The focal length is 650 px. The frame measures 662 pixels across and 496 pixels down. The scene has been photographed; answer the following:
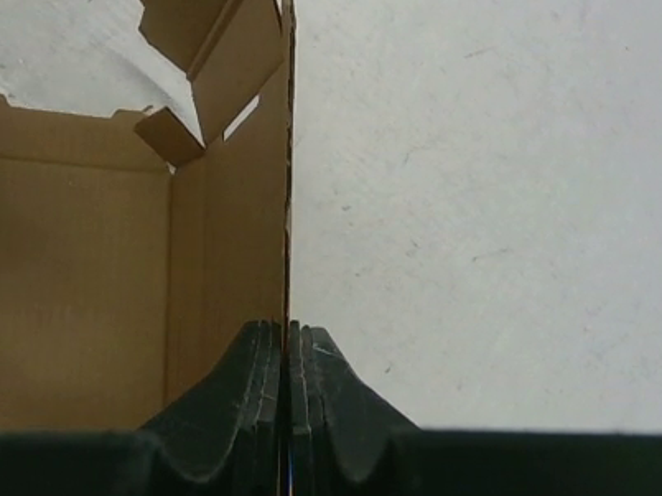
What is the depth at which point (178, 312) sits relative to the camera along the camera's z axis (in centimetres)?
23.4

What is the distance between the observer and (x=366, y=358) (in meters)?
0.280

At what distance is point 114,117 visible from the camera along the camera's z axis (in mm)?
238

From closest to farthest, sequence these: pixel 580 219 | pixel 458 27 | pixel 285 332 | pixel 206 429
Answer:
pixel 206 429
pixel 285 332
pixel 458 27
pixel 580 219

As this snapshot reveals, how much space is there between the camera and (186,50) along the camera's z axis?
21.5 centimetres

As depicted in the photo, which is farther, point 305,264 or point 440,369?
point 440,369

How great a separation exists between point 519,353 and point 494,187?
0.081m

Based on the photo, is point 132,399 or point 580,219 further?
point 580,219

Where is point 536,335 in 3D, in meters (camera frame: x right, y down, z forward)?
(0.099, 0.042, 0.323)

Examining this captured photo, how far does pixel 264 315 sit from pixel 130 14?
0.152 meters

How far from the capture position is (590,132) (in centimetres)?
35.1

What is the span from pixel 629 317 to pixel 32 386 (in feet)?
0.963

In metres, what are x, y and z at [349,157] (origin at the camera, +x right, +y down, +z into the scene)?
(0.008, -0.040, 0.284)

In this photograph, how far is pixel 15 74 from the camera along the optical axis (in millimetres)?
225

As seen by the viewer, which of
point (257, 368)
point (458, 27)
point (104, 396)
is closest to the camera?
point (257, 368)

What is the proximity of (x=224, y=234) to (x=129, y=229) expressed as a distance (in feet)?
0.177

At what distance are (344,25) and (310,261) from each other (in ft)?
0.352

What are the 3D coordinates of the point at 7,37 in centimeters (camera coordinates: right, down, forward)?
(-11.7, -7.6, 22.4)

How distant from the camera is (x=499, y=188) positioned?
0.320 m

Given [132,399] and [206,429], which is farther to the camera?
[132,399]

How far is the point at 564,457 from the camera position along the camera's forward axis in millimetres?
33

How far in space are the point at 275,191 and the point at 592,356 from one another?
0.243m

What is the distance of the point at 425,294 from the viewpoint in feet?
0.971
